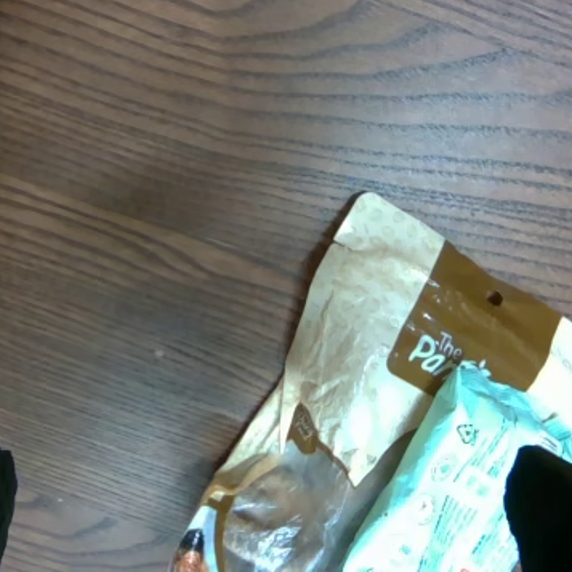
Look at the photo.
Sideways, where's the shiny crinkled plastic wrapper at 409,314 compared to the fingertips?
6.7 centimetres to the right

does the teal packet at 435,526 fall within 8.4 centimetres of gripper tips
(Y/N)
N

What's the z-distance of the shiny crinkled plastic wrapper at 409,314 from the camera?
22.0 centimetres

